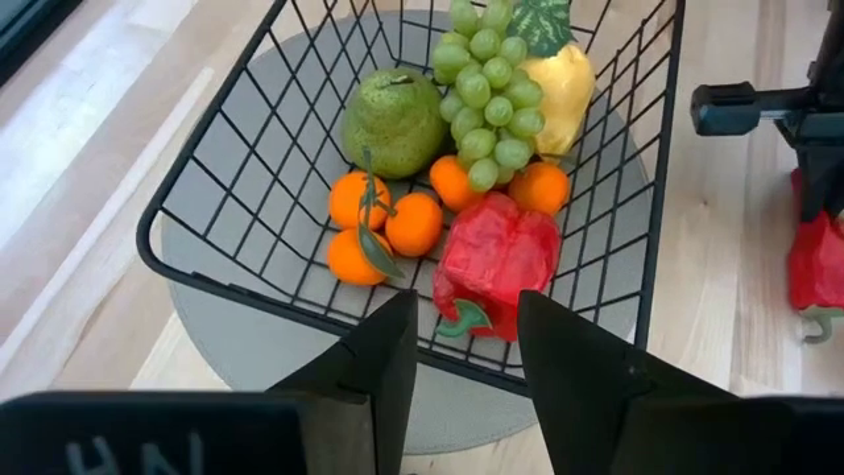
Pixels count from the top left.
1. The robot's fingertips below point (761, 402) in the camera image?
no
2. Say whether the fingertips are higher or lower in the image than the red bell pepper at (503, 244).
lower
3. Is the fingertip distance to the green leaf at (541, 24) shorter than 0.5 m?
yes
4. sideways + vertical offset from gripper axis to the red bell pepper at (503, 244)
right: 0.036 m, then down: 0.035 m
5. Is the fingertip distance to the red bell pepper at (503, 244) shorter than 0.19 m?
yes
